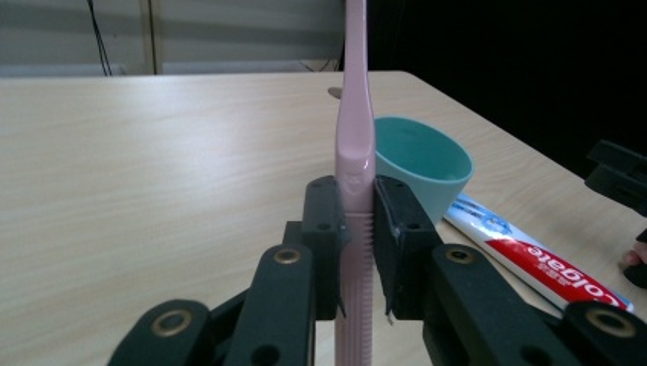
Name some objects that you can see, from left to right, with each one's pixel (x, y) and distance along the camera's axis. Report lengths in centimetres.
1. teal cup: [432, 163], 28.3 cm
2. Colgate toothpaste tube: [530, 260], 29.3 cm

